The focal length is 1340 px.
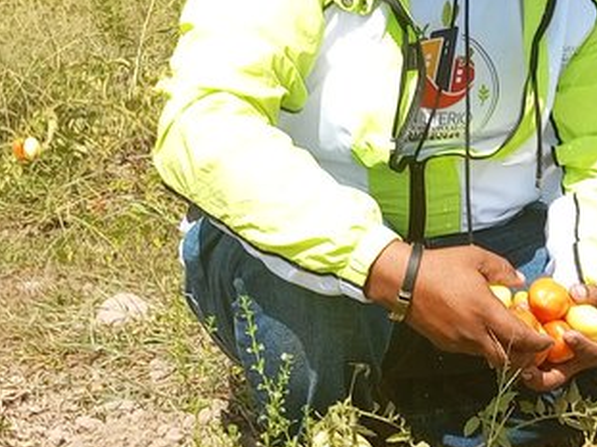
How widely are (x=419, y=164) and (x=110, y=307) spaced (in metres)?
1.14

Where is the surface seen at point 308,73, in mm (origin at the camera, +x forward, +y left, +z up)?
(2123, -19, 234)

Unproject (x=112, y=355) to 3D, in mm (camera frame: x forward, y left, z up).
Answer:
(2936, 370, -272)

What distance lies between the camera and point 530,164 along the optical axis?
7.76ft

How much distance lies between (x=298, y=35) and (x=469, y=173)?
43 centimetres

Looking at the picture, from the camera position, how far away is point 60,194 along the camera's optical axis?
3.68 m

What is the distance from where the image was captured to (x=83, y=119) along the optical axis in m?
3.94

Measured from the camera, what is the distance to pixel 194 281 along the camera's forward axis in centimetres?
242

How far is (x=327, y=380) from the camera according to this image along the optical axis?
2135mm

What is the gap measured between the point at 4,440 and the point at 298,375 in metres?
0.76

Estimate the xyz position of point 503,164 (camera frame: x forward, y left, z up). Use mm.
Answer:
(2328, -358, 103)

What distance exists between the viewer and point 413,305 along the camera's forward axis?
193 centimetres

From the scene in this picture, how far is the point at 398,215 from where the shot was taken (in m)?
2.28

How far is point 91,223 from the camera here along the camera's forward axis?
3.56 metres

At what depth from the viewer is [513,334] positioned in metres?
1.92
